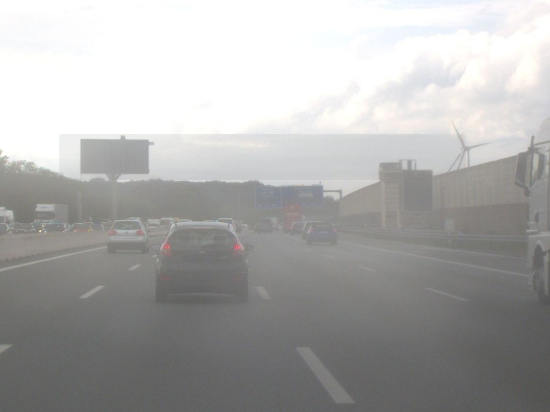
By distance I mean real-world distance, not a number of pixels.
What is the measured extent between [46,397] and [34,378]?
1760 mm

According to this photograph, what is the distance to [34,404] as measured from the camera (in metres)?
13.5

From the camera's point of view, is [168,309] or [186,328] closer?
[186,328]

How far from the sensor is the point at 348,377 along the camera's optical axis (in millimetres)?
16032

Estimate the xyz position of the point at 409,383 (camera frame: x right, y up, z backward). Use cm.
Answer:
(123, -162, -1557)

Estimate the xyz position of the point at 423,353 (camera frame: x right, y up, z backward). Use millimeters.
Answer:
(1676, -1646, -19080)

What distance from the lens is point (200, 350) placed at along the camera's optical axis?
19228 mm

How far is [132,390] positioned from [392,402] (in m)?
2.33

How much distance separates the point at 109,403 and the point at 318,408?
1.70m

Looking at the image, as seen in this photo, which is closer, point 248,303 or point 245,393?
point 245,393

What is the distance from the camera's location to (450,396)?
14.5 meters

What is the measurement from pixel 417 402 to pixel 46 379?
3.77 metres

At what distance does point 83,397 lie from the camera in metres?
14.0

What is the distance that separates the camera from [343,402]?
13.9 metres

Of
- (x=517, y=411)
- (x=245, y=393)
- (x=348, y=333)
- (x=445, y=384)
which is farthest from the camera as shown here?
(x=348, y=333)

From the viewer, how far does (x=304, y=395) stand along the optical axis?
14438 mm

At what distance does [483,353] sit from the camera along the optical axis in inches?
748

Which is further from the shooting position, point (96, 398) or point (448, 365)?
point (448, 365)

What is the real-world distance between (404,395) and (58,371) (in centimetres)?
371

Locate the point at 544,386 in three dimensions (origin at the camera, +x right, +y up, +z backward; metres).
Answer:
(2.44, -1.62, -15.37)

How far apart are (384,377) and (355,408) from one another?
2.57 meters

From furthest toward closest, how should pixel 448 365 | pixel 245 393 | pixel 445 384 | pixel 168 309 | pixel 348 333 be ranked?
1. pixel 168 309
2. pixel 348 333
3. pixel 448 365
4. pixel 445 384
5. pixel 245 393

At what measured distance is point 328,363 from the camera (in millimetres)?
17635
